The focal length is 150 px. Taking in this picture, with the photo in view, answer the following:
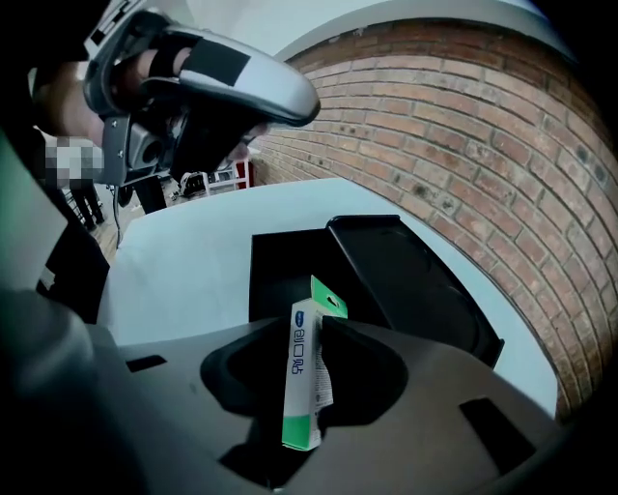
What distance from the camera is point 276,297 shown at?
0.627 ft

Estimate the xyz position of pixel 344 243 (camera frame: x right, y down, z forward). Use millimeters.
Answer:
(46, -3, 176)

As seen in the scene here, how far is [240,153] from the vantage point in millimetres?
101

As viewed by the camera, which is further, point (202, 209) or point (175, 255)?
point (202, 209)

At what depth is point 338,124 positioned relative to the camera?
0.534 meters

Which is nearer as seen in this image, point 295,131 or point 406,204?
point 406,204

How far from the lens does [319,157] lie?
709 mm

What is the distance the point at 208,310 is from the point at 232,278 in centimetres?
5.7

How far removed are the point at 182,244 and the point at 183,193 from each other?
2581 millimetres

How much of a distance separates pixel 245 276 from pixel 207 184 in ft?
4.068

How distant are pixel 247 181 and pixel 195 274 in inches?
48.10

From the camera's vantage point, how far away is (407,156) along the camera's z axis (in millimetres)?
374

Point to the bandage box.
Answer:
(303, 378)

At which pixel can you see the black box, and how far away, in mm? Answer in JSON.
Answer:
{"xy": [289, 271], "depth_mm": 222}

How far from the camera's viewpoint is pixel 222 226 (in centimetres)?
28.8

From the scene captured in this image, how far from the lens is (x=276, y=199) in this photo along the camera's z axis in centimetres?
39.8

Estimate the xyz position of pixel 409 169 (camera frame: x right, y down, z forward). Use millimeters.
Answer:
(332, -245, 383)

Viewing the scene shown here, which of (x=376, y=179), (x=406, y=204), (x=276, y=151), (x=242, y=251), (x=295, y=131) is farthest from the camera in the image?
(x=276, y=151)

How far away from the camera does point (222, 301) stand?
0.567 ft
